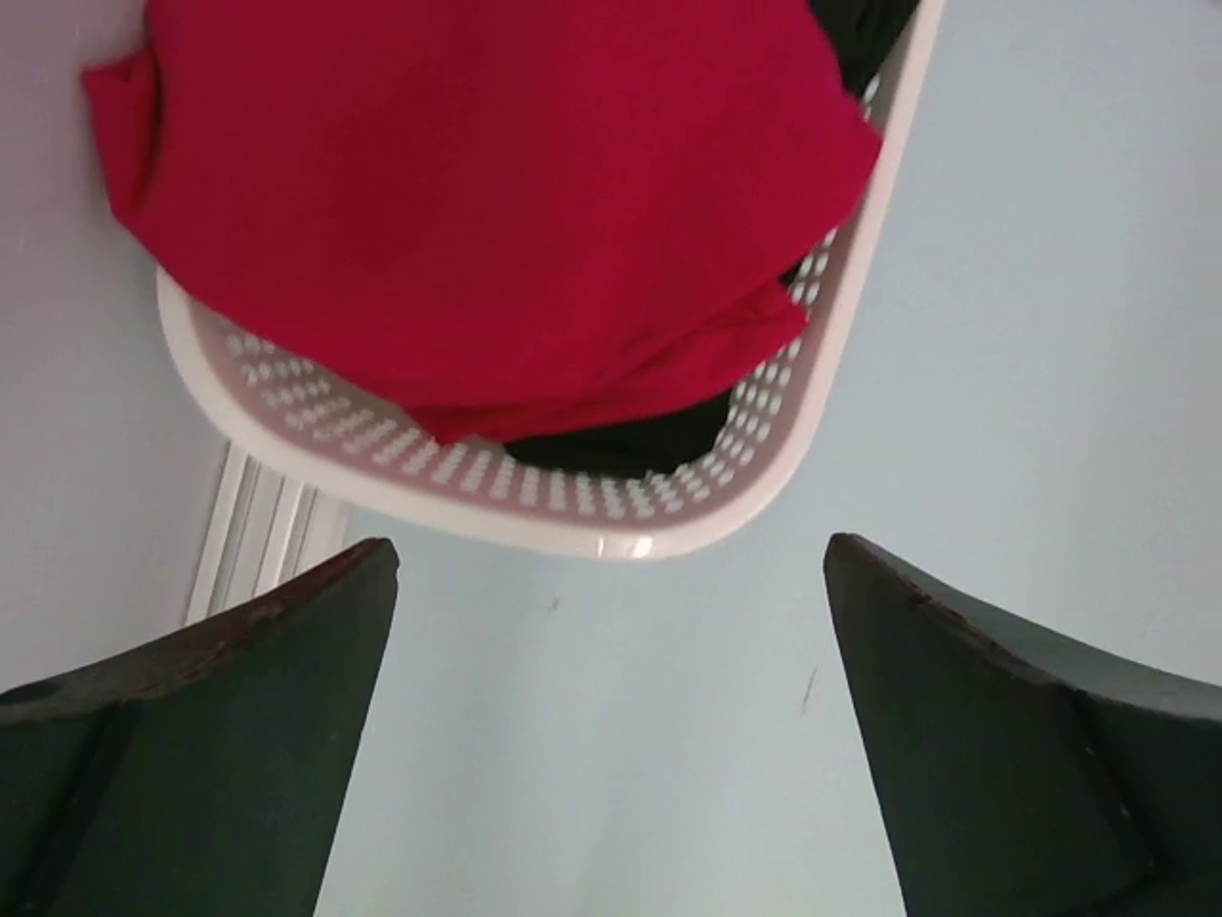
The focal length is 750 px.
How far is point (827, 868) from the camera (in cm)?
39.5
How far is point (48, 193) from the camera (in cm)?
21.6
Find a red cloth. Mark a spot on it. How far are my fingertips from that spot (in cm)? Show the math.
Where the fingertips would meet: pixel (608, 553), depth ≈ 14.9 cm
Red cloth: pixel (524, 214), depth ≈ 25.3 cm
Ahead = object depth - fingertip depth = 25.3 - 14.9 = 10.4 cm
Right of the fingertips ≈ -3.0 cm
Down from the fingertips ≈ -10.2 cm
Total distance = √(ahead² + right² + down²) = √(10.4² + (-3.0)² + (-10.2)²) = 14.9 cm
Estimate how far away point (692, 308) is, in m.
0.269
